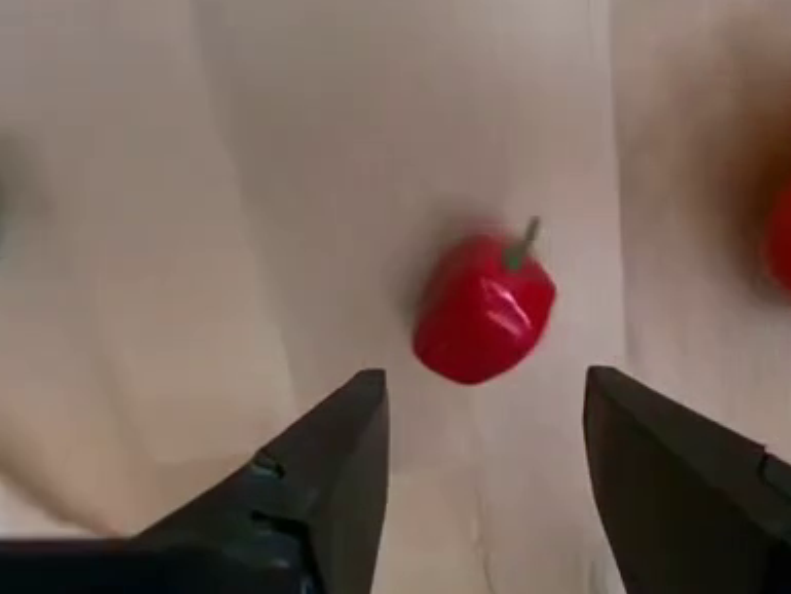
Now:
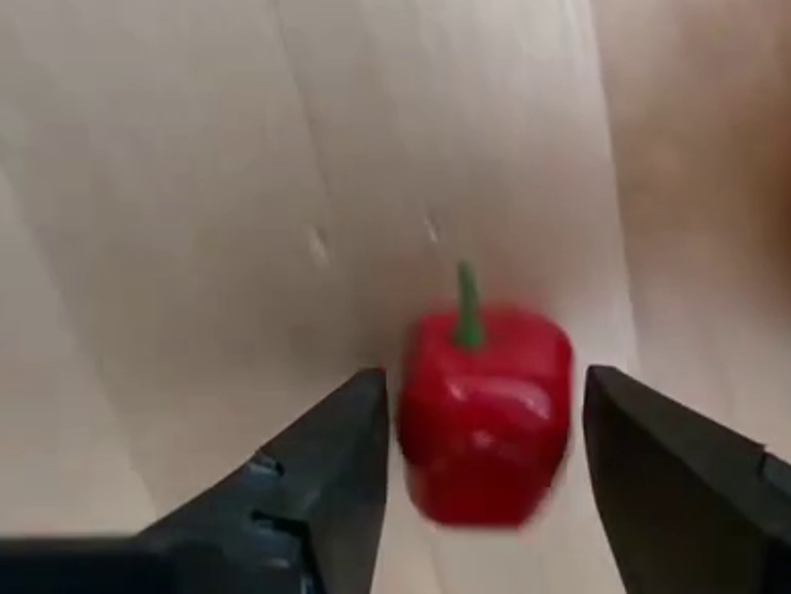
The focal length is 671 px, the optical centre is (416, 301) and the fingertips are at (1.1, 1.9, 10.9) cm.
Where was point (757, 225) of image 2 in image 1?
[711, 211]
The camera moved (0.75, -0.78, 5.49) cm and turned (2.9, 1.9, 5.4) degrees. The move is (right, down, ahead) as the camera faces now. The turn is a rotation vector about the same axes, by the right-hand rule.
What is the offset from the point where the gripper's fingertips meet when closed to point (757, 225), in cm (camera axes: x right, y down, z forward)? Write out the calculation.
Match in image 1: (711, 211)
Lens distortion: small
Corrected for the turn = (711, 211) rotated by (-2.9, -1.9, -5.4) degrees = (675, 221)
Disparity in x = 675 − 757 = -82 px
Pixels from centre = 675 − 416 = 259 px
Depth = (focal length × move right − pixels from centre × move ahead) ÷ disparity = (671 × 0.75 − 259 × 5.49) ÷ (-82) = (503.25 − 1421.91) ÷ (-82) = -918.66 ÷ (-82) = 11.2 cm
Right of the camera = (x − centre x) × depth ÷ focal length = (757 − 416) × 11.2 ÷ 671 = 5.7 cm
Down from the camera = (y − centre y) × depth ÷ focal length = (225 − 301) × 11.2 ÷ 671 = -1.3 cm
From the fingertips = (right, down, depth) − fingertips = (5.7, -1.3, 11.2) − (1.1, 1.9, 10.9) = (4.6, -3.2, 0.3) cm
Between the fingers? no
